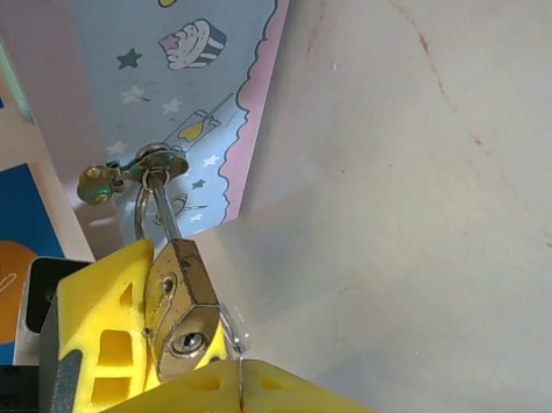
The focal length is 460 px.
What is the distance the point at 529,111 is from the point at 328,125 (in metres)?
0.06

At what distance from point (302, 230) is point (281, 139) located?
0.04 m

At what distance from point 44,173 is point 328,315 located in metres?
0.70

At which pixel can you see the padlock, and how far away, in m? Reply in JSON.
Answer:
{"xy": [177, 317], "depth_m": 0.113}

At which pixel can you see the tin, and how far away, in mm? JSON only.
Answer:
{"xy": [178, 58], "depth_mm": 125}

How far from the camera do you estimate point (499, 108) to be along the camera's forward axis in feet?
0.29

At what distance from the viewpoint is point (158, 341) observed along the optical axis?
4.59 inches

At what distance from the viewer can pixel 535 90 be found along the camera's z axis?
3.22 inches

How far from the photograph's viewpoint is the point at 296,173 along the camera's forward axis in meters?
0.17

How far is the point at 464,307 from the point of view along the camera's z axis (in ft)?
0.39

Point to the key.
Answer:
(234,344)

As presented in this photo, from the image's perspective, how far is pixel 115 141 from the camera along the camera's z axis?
139mm

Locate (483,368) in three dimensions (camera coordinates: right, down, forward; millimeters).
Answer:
(53, 41, 120)

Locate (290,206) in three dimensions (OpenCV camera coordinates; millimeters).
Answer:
(6, 0, 187)

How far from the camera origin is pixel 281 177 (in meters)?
0.18

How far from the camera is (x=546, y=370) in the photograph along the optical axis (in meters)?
0.10

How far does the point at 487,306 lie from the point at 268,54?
92mm

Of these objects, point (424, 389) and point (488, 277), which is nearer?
point (488, 277)

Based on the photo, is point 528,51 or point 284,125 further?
point 284,125

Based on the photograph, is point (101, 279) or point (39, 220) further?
point (39, 220)
